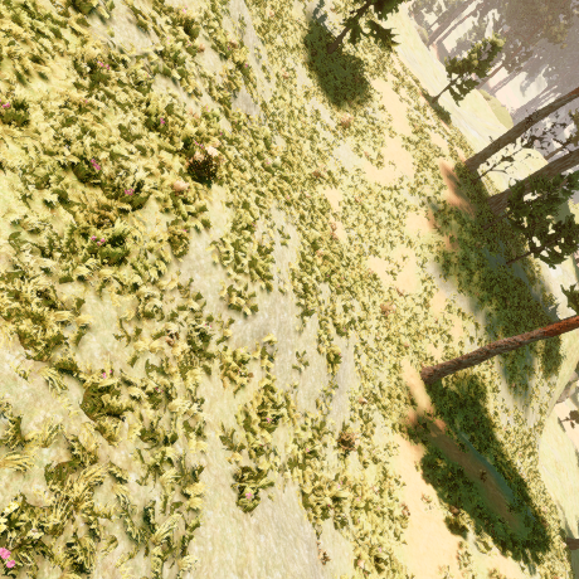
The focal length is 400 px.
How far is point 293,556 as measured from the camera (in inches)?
278

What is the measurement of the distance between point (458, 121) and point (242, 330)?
36645 millimetres

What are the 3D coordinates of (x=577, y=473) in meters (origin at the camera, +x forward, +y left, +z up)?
(42.62, -33.00, -21.16)

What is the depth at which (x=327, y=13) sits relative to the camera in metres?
26.1

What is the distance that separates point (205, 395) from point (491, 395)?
21.3 meters

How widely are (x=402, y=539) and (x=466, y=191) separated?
23.0m

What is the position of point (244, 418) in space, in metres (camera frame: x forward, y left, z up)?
(7.96, 0.87, -2.60)

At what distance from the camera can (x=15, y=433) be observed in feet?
10.9

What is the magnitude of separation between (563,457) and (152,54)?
5060 cm

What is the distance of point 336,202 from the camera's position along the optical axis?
20570 mm

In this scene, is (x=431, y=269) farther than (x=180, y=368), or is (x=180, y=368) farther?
(x=431, y=269)

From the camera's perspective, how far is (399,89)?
29.2 metres

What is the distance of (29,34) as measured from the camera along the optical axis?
21.4ft

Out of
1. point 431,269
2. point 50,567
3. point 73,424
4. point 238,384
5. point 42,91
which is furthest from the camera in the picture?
point 431,269

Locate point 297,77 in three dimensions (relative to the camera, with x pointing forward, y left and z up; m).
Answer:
(21.72, -0.53, 10.91)

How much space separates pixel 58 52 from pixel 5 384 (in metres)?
5.90

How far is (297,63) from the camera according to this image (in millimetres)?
22473

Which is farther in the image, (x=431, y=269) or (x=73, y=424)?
(x=431, y=269)

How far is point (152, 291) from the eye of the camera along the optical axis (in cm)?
639

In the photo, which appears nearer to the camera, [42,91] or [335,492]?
[42,91]

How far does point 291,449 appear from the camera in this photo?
30.5 ft

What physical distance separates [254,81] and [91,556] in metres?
15.0

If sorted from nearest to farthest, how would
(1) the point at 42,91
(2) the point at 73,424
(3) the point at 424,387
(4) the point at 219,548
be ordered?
(2) the point at 73,424 → (4) the point at 219,548 → (1) the point at 42,91 → (3) the point at 424,387
